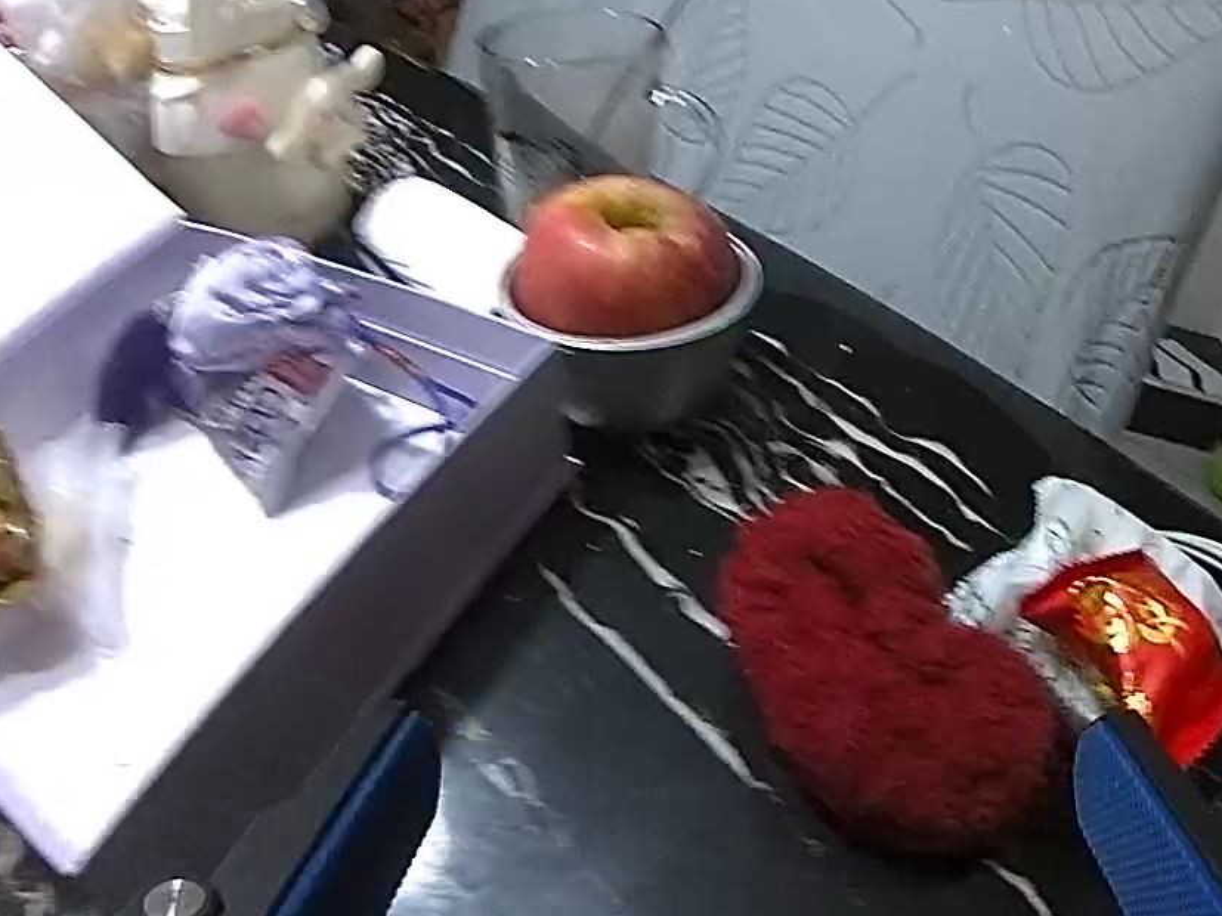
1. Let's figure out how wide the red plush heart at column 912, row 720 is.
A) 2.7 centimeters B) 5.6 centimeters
B
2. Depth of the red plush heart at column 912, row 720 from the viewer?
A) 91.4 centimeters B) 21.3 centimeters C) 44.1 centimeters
B
